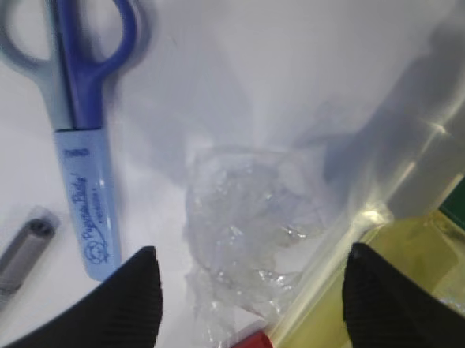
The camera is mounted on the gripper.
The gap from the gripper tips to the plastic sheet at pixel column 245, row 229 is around 4.9 centimeters.
